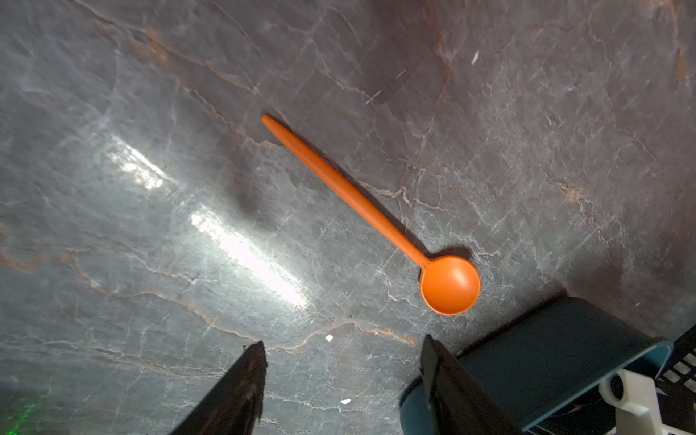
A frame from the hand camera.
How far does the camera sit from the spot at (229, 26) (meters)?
0.092 m

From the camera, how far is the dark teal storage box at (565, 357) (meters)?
0.196 m

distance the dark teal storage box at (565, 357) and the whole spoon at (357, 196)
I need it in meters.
0.217 m

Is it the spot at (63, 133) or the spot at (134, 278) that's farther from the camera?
the spot at (134, 278)

